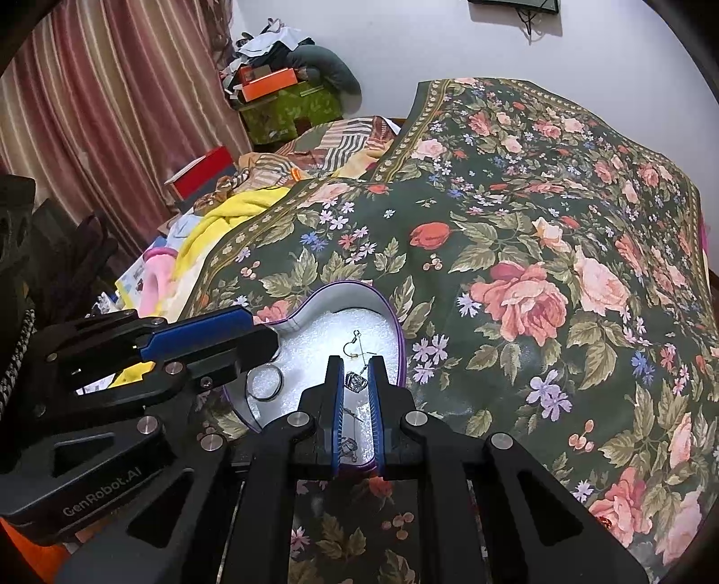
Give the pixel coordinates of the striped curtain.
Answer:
(113, 90)

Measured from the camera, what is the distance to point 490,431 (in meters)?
0.12

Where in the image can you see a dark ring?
[266,382]

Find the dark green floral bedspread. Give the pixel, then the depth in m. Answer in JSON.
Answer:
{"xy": [539, 225], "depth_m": 0.166}

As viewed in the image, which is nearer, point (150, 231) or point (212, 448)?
point (212, 448)

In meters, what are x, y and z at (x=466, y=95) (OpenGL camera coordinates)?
(0.228, 0.397, -0.405)

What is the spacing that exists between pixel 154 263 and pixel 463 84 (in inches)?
29.78

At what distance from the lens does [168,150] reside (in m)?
1.17

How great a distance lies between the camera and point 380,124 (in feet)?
2.57

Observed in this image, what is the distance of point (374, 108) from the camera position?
132.9 centimetres

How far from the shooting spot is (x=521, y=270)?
14.7 cm

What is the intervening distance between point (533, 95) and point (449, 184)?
15.97 inches

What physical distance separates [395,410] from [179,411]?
69mm

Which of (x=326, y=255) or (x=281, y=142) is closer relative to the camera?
(x=326, y=255)

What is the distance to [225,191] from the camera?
67.9cm

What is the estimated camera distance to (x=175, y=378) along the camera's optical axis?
0.255 ft

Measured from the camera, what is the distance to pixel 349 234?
222 millimetres

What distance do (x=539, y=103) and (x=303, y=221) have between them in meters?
0.60

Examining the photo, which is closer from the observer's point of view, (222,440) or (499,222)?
(222,440)

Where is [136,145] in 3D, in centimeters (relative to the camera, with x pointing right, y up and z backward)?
(-117.4, 82.9, -100.7)
